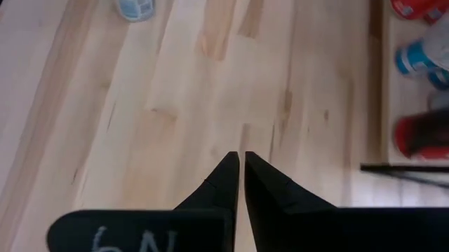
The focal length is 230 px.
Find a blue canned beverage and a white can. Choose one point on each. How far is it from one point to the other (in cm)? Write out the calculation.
Blue canned beverage: at (415, 64), depth ≈ 31.0 cm
White can: at (136, 10), depth ≈ 27.7 cm
Difference in the image plane ≈ 37.6 cm
Depth difference = 31.0 - 27.7 = 3.3 cm
Distance = √(difference in the image plane² + depth difference²) = √(37.6² + 3.3²) = 37.7 cm
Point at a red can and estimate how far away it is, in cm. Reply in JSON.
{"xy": [412, 11], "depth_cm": 33.3}
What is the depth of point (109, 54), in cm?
28.6
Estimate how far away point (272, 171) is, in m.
0.083
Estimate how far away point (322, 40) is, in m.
0.370
